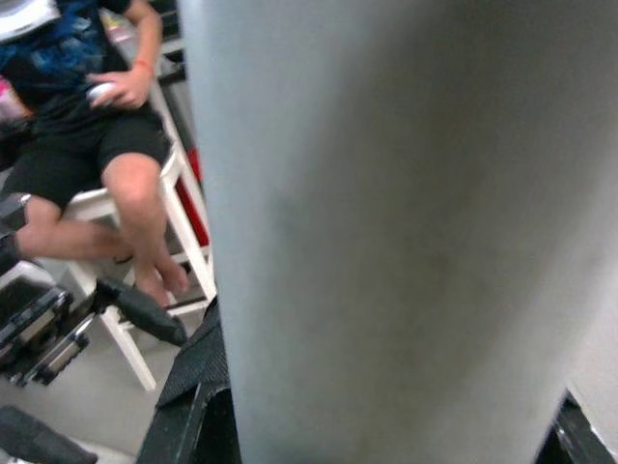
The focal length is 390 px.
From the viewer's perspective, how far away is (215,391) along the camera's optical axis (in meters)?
0.062

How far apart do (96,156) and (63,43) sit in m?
0.262

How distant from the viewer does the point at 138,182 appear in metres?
0.902

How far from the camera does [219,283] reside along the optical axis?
0.060 metres

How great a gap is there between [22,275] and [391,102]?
0.916ft

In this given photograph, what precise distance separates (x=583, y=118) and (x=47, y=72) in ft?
3.771

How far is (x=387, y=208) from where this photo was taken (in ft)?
0.150

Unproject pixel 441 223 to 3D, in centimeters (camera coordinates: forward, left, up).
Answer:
(4.5, -1.6, 0.0)

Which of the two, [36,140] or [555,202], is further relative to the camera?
[36,140]

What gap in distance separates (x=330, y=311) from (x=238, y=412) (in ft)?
0.085

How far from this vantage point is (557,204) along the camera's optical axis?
1.75 inches

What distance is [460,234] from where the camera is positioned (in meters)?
0.046

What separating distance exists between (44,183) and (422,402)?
106.5cm

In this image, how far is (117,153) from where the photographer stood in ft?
3.084

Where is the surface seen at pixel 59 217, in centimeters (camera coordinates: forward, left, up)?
(91.4, 57.9, 2.2)

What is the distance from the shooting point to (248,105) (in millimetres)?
46

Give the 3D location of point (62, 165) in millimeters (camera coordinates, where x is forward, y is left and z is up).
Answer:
(942, 590, 145)

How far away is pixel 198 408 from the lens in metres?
0.061

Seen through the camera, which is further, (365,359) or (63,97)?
(63,97)

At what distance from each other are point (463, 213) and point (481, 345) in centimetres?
1.9

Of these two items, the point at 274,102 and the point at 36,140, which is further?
the point at 36,140
